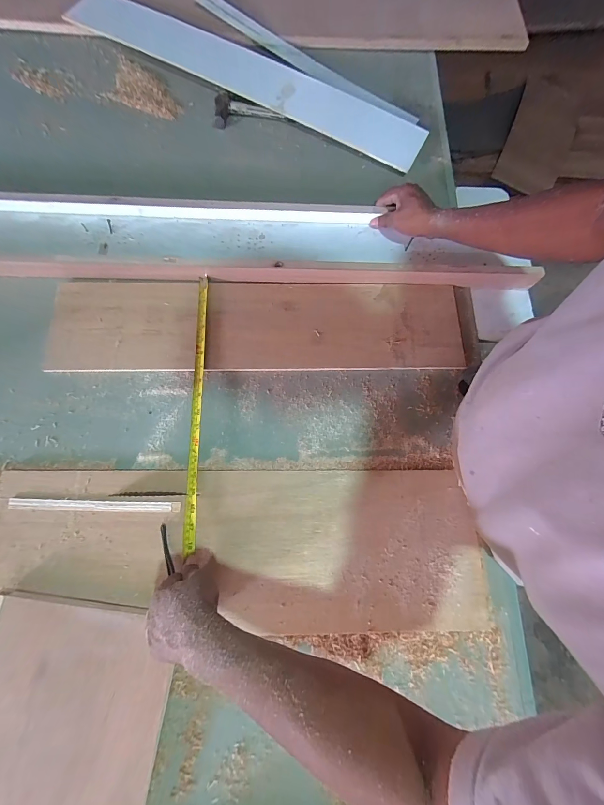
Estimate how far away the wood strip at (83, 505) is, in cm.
45.9
